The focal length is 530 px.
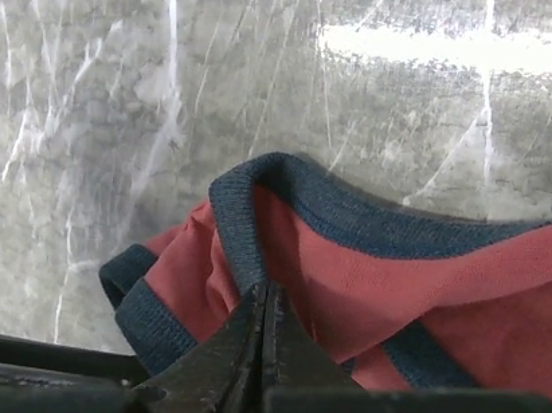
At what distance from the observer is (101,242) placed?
0.24 m

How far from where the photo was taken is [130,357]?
6.81 inches

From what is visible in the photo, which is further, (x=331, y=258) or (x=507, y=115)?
(x=331, y=258)

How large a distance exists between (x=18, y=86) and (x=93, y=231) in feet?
0.28

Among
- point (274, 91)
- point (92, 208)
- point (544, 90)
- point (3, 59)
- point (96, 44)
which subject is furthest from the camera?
point (3, 59)

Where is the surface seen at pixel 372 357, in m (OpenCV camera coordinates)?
(0.027, 0.042, 0.143)

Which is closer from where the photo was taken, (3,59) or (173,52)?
(173,52)

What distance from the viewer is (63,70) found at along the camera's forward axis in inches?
9.25

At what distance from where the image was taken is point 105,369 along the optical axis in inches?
6.62

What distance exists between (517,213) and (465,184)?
0.01 metres

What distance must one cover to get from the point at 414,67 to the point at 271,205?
56 millimetres

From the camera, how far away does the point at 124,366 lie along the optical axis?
0.17 m

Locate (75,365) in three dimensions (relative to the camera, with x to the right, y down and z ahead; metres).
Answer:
(-0.064, 0.051, 0.168)

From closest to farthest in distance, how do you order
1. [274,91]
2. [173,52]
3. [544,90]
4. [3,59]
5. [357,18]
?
[544,90], [357,18], [274,91], [173,52], [3,59]

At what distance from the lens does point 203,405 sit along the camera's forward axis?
0.07 meters

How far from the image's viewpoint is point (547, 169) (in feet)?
0.39

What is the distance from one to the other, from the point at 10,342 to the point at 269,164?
104 mm

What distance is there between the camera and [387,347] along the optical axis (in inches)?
5.48

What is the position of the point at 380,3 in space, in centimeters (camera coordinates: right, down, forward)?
(2.7, -5.2, 13.6)

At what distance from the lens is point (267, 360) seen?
3.54 inches

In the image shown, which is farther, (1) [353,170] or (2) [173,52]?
(2) [173,52]

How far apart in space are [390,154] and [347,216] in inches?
0.79
